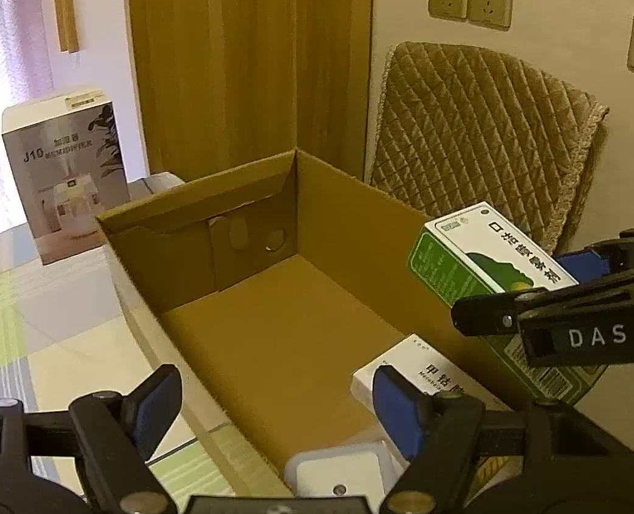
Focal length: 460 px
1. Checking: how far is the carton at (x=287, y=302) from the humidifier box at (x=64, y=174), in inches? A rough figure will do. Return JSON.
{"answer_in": 11}
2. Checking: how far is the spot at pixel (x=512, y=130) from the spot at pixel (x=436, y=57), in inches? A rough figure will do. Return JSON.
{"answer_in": 7}
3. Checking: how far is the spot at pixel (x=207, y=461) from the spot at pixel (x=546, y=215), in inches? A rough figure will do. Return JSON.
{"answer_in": 23}
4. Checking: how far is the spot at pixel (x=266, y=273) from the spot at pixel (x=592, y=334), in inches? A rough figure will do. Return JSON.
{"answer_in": 15}
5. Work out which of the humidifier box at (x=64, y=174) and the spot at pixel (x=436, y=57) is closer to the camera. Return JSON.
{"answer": "humidifier box at (x=64, y=174)"}
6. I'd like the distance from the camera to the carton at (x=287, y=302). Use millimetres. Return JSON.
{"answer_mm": 455}
